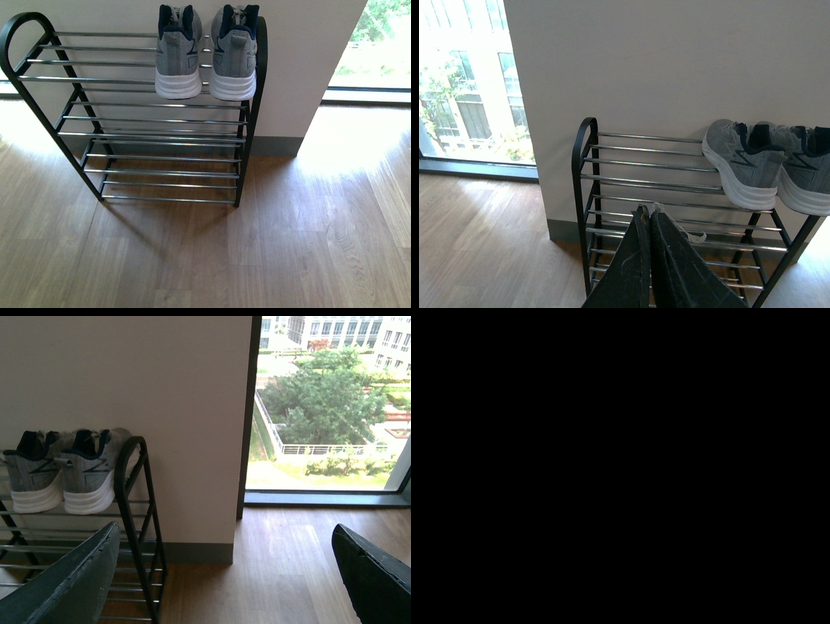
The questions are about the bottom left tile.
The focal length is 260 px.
- the shoes at <84, 473> lateral position vs fingertips: Left: 210 millimeters
- approach-axis distance from the gripper tips to the shoes at <84, 473>: 289 millimeters
